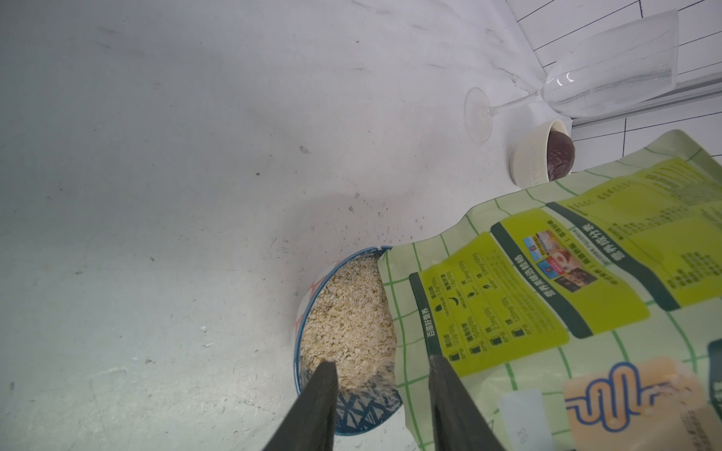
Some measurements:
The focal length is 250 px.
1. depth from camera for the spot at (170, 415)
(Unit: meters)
around 0.149 meters
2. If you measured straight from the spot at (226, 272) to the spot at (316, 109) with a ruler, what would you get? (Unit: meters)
around 0.131 meters
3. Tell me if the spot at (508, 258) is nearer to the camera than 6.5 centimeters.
no
